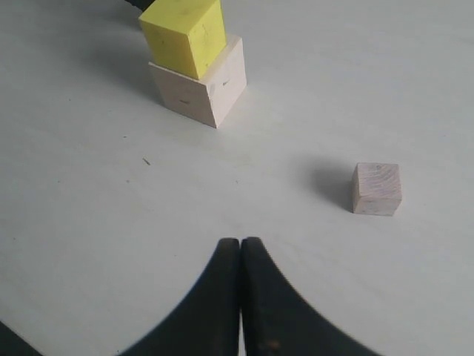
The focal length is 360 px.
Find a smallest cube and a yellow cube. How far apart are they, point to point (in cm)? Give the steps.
Smallest cube: pixel (378, 185), depth ≈ 35.3 cm
Yellow cube: pixel (183, 30), depth ≈ 34.9 cm
Offset in the image plane ≈ 23.8 cm
Depth offset = 35.3 - 34.9 = 0.4 cm
Straight-line distance = sqrt(offset in the image plane^2 + depth offset^2) = sqrt(23.8^2 + 0.4^2) = 23.8 cm
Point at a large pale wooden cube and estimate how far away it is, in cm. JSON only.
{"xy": [206, 99], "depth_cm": 41.6}
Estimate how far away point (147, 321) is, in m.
0.35
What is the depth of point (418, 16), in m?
0.52
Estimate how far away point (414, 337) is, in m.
0.32
